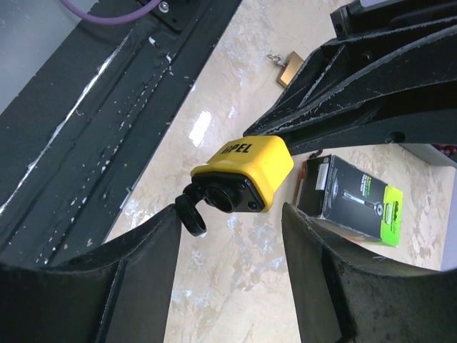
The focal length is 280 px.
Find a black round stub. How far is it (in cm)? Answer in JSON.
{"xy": [189, 216], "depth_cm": 13.8}
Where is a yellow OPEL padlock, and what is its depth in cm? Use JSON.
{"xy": [240, 179], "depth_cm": 13.0}
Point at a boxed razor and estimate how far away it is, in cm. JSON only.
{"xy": [350, 203], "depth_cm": 41.3}
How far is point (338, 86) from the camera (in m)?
0.142
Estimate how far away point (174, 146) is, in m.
0.372
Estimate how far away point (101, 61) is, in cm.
33.1
